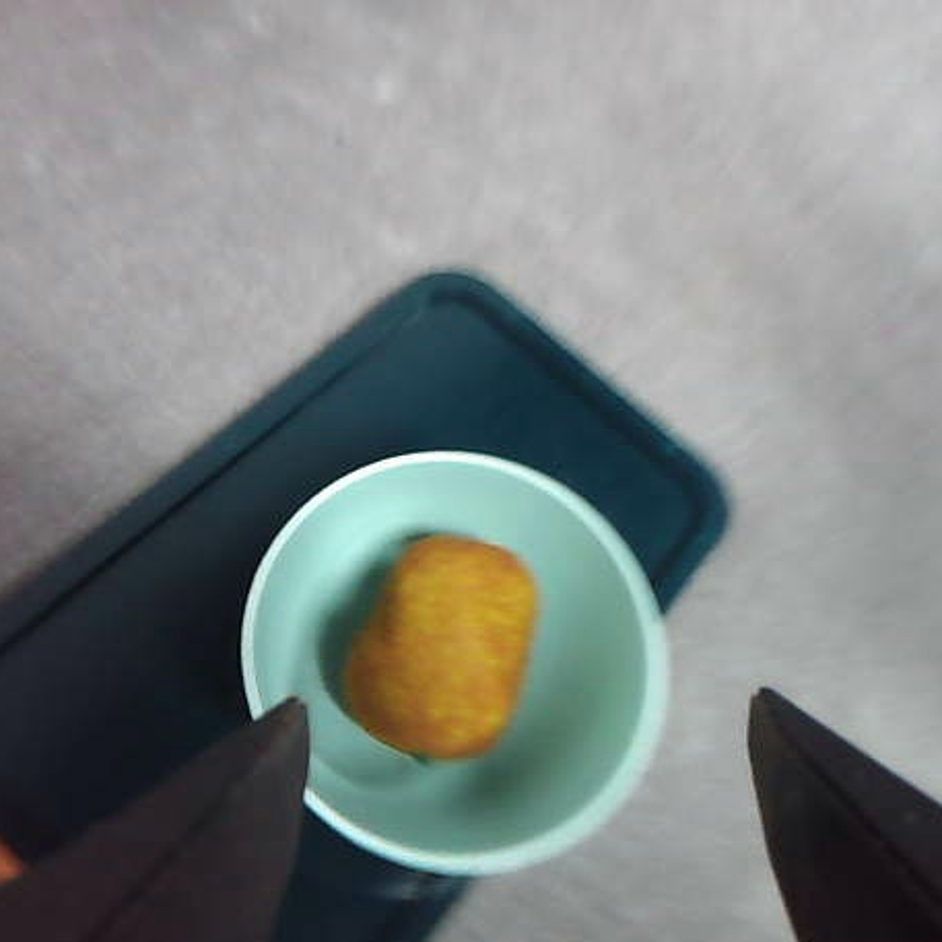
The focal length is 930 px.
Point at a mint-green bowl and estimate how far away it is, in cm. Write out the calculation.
Pixel: (506, 809)
Opposite edges: (346, 477), (571, 845)
Span in the image = √((571 - 346)² + (845 - 477)²) = 431 px
Real span ≈ 12.3 cm
Distance = focal length × real span / span in the image = 930 × 12.3 / 431 = 26.5 cm
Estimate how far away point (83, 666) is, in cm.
29.0
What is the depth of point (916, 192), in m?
0.508
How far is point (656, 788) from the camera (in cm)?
32.8
